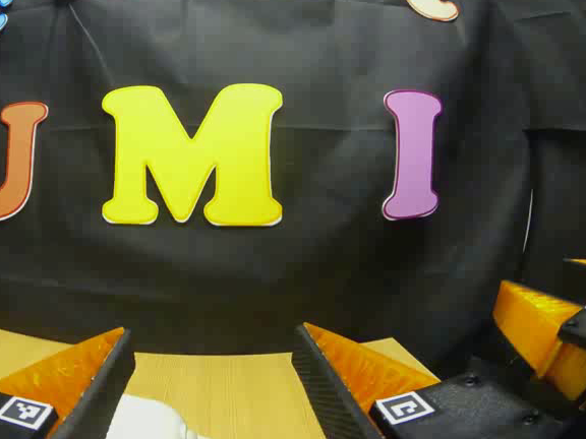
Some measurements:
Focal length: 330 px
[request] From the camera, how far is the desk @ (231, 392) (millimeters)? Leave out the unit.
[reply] 479
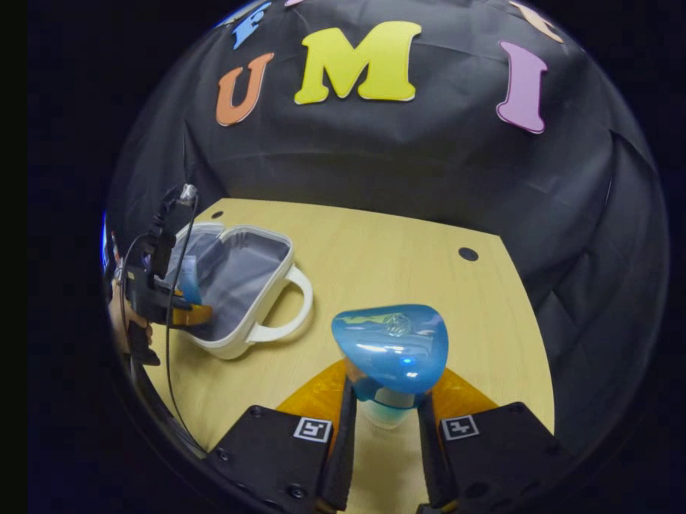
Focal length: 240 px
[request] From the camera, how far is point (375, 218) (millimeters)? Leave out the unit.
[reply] 734
